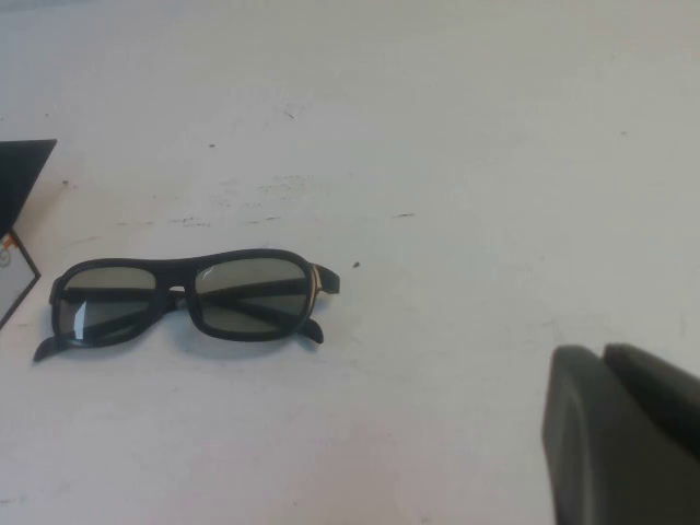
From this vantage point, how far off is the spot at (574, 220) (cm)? 35.0 cm
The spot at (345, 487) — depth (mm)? 252 mm
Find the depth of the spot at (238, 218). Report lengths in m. 0.391 m
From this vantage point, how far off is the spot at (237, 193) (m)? 0.412 m
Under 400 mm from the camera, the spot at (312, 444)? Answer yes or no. yes
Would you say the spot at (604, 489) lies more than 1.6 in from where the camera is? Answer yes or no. yes
